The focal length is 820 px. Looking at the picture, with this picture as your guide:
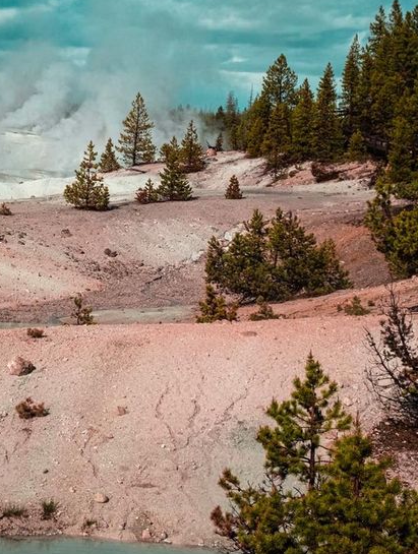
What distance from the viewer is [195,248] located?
46093 millimetres

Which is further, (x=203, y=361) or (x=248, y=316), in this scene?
(x=248, y=316)

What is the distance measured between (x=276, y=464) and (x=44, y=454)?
7.68 m

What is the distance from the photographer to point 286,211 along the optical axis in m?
50.7

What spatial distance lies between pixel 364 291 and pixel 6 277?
1733cm

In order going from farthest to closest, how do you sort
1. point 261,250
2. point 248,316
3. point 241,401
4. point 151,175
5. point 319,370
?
point 151,175 → point 261,250 → point 248,316 → point 241,401 → point 319,370

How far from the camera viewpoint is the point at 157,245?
46083mm

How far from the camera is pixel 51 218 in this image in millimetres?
47587

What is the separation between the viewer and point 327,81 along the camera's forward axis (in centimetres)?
7948

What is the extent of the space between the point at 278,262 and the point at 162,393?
15.5m

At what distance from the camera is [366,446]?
30.5 feet

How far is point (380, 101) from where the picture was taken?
73389 mm

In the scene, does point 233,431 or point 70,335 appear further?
point 70,335

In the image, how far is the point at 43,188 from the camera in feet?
225

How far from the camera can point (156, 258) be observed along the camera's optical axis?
4485 cm

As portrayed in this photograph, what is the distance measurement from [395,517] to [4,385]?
37.9 feet

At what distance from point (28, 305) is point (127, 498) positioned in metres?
20.3

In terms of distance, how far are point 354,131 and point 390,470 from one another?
64.0m

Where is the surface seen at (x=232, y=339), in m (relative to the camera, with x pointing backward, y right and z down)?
(-19.84, 0.56, 1.48)

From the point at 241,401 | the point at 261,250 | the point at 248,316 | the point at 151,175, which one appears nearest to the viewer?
the point at 241,401

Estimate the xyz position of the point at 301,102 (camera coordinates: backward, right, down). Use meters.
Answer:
(-79.49, 9.04, -17.07)

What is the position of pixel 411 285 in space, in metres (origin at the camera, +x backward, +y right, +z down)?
(-25.80, 6.28, 0.24)

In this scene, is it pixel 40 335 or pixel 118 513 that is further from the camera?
pixel 40 335
